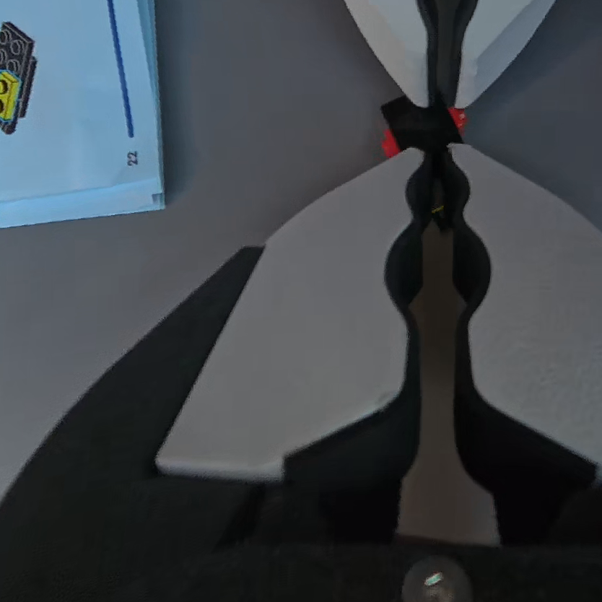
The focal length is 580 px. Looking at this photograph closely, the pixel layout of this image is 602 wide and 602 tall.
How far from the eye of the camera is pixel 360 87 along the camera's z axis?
157 millimetres

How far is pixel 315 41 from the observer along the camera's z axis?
159mm

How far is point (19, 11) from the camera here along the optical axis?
164 mm

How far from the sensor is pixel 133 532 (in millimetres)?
68
